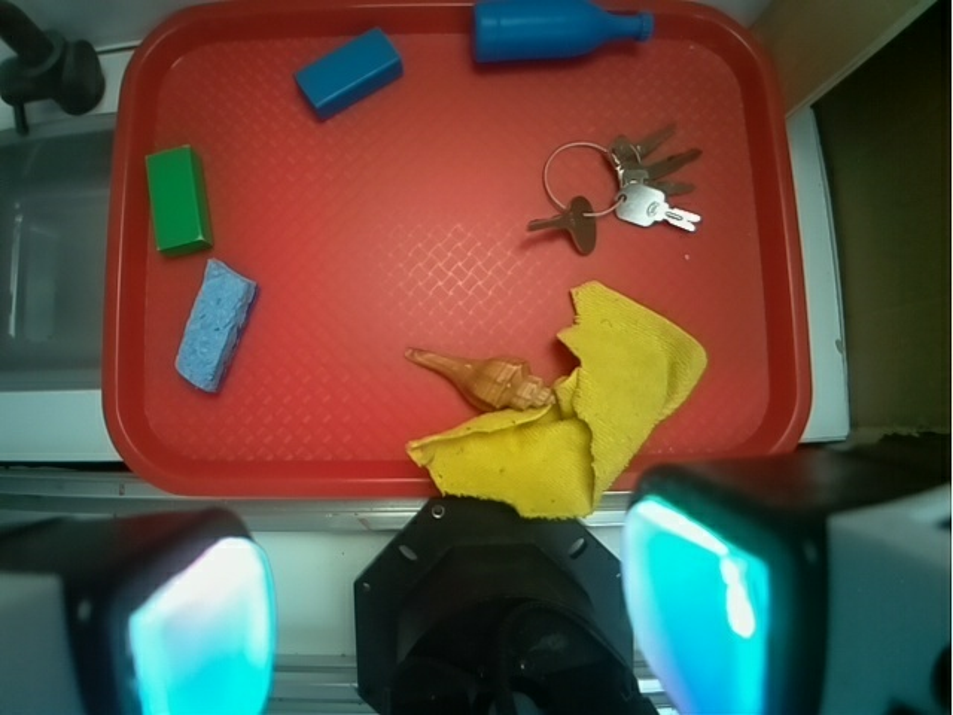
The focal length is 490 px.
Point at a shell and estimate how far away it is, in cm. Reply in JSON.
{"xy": [492, 382], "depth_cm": 27.0}
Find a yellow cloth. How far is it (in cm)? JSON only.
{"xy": [597, 416], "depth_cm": 26.0}
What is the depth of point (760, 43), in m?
0.299
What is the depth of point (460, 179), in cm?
29.6
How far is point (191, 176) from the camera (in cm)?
28.1
